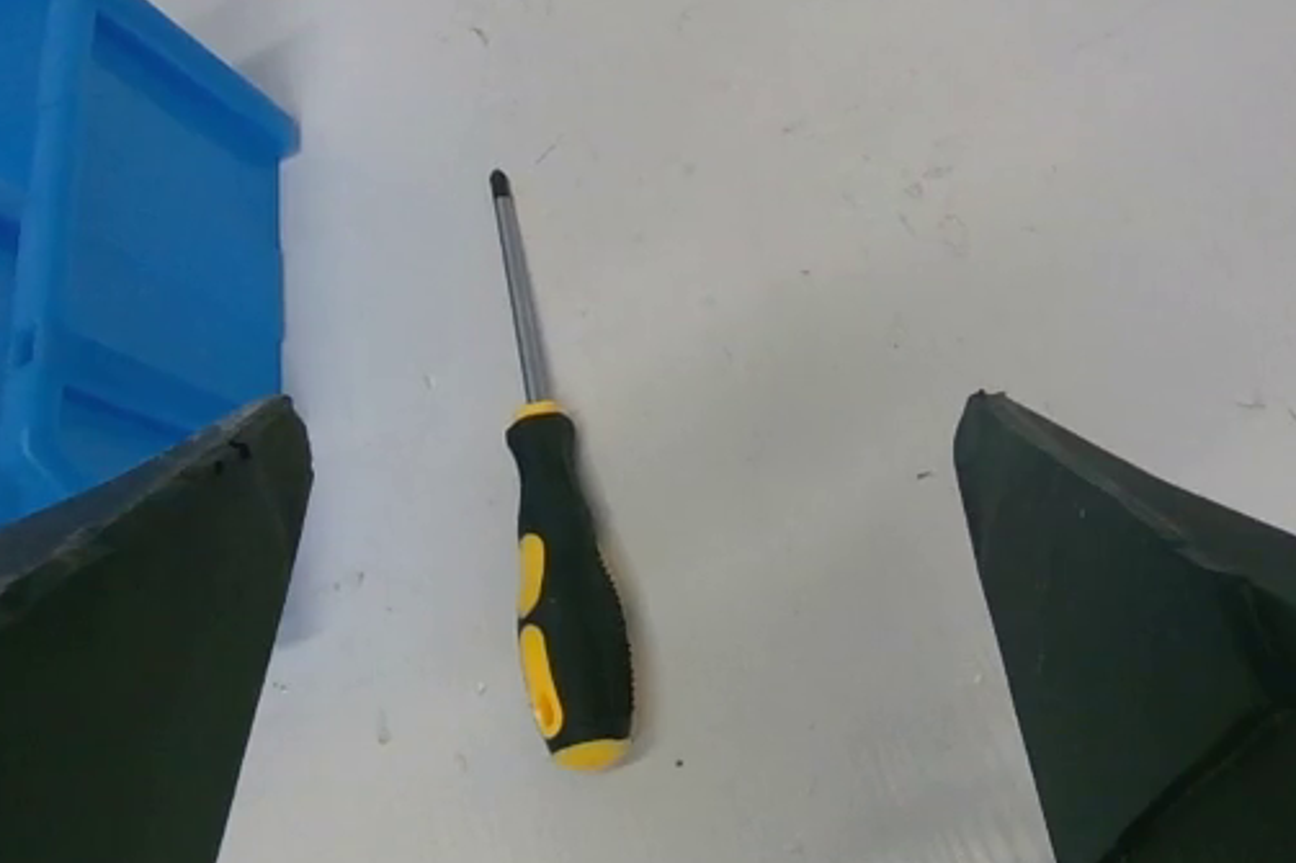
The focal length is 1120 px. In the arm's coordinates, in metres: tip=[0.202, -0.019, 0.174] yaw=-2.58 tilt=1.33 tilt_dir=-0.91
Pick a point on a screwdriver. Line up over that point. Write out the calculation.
Screwdriver: at (573, 627)
Where the gripper would land: (893, 602)
Error right in the picture ≈ -0.080 m
Error up in the picture ≈ -0.004 m
Picture right, in the arm's axes = (cos(yaw), sin(yaw)) = (cos(-2.58), sin(-2.58)) = (-0.846, -0.533)
Picture up, in the arm's axes = (-sin(yaw), cos(yaw)) = (0.533, -0.846)
Move = error right × picture right + error up × picture up = -0.080 × (-0.846, -0.533) + (-0.004) × (0.533, -0.846) = (0.066, 0.046) m
New position = tip + move = (0.202, -0.019) + (0.066, 0.046) = (0.268, 0.027) m
Distance to move = √(0.066² + 0.046²) = 0.080 m
Lined up before moving (within 0.02 m)? 0.080 ≥ 0.02, so no
